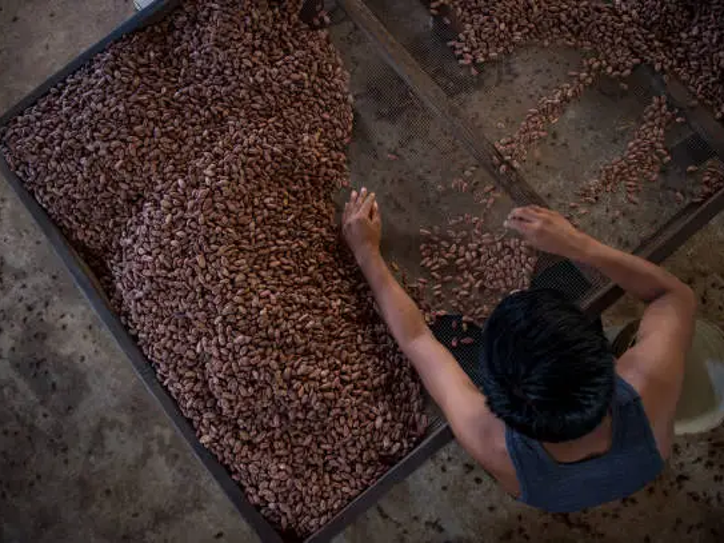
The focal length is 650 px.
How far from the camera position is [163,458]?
7.93 feet

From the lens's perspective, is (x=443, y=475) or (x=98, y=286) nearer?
(x=98, y=286)

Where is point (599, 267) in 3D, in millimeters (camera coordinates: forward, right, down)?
(1669, 608, -10)

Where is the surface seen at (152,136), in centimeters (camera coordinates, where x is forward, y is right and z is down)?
(178, -57, -37)

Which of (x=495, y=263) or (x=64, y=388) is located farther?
(x=64, y=388)

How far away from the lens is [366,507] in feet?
5.62

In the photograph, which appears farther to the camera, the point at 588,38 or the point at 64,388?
the point at 64,388

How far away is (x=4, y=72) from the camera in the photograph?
8.39 ft

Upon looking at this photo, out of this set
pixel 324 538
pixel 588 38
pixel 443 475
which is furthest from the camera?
pixel 443 475

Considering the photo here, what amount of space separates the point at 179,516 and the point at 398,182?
1.48 meters

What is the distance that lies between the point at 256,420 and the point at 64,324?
1.13 m

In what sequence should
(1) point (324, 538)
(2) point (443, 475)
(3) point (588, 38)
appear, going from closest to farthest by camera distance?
(1) point (324, 538) < (3) point (588, 38) < (2) point (443, 475)

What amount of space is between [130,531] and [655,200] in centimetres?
214

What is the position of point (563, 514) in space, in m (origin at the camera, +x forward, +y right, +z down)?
(2.30, 0.71, 0.86)

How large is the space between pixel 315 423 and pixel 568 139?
115cm

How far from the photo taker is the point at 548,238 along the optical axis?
1.69 meters

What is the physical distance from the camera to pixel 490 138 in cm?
200

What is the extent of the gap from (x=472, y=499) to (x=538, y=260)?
38.8 inches

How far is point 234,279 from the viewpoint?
1.68 metres

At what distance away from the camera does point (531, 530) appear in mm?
2321

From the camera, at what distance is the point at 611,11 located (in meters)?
1.97

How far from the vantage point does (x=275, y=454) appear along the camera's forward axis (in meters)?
1.74

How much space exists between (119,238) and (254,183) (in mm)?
420
